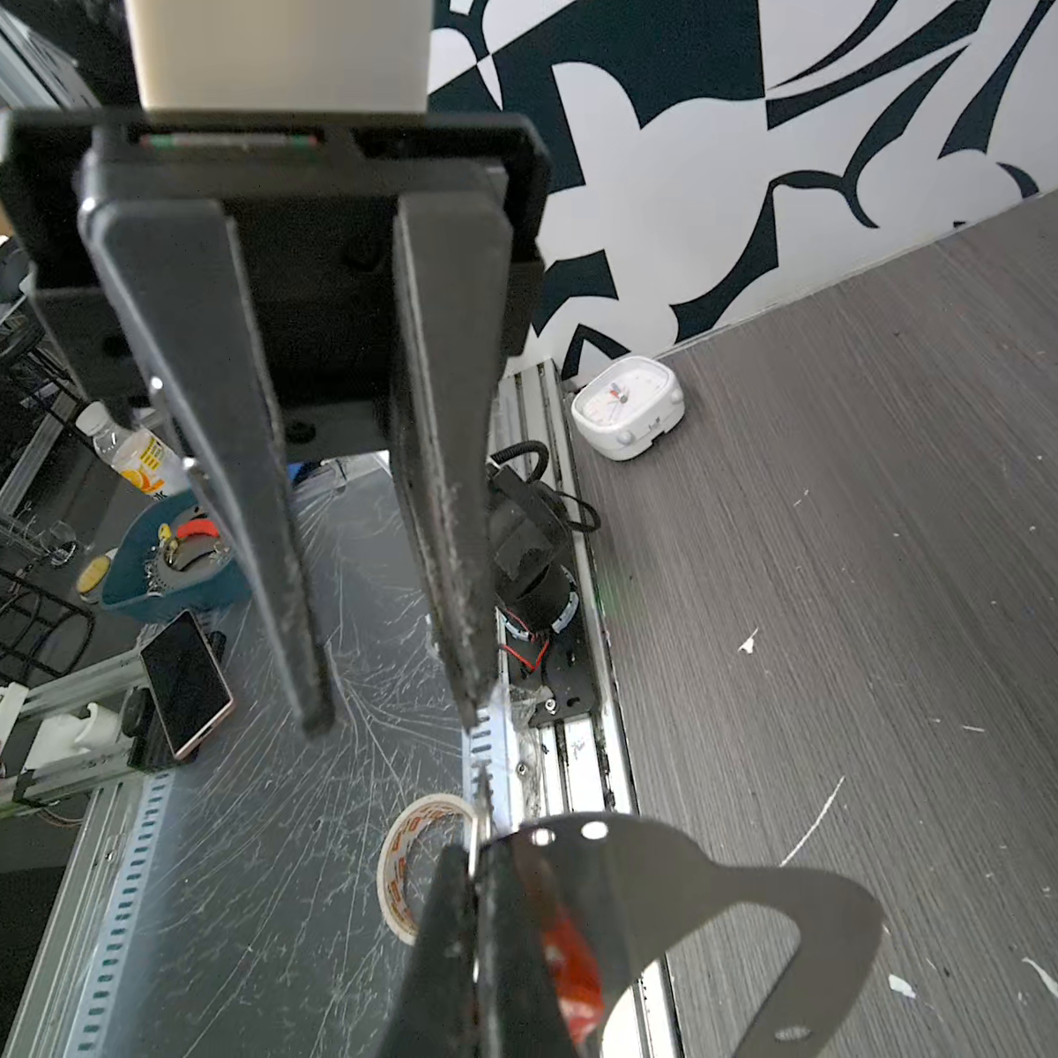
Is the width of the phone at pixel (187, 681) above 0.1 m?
nope
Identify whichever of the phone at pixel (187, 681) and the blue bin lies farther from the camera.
the blue bin
